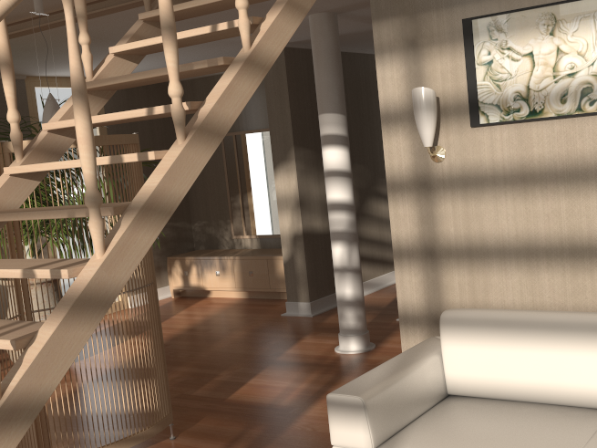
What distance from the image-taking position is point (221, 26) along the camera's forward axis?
3.40 meters

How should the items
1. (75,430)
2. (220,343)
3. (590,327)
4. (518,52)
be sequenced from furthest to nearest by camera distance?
(220,343) → (75,430) → (518,52) → (590,327)

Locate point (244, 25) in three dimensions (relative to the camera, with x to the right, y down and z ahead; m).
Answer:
(-0.21, -0.77, 3.17)

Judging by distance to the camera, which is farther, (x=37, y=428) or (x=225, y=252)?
(x=225, y=252)

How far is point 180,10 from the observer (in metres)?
3.81

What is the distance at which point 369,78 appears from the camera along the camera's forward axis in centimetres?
816

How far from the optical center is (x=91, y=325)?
2512 mm

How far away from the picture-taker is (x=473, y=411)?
314 centimetres

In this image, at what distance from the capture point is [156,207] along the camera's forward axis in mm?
2744

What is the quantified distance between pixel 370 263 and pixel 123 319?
8.16ft

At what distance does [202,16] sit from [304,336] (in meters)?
2.60

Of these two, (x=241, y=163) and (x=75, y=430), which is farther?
(x=241, y=163)

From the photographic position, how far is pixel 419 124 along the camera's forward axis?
12.1 ft

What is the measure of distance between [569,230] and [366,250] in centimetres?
457

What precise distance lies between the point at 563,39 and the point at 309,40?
3827 millimetres

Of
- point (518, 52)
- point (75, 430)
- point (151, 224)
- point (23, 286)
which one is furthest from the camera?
point (75, 430)

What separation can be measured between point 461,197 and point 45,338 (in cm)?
209

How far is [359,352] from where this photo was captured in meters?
5.75

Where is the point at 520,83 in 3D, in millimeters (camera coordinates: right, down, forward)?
(979, -618, 3515)

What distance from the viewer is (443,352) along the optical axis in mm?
3390

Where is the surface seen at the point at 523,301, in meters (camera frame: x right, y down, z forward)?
(1.03, 0.36, 3.66)

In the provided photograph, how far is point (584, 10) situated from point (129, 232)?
6.81 feet

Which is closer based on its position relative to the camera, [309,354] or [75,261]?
[75,261]
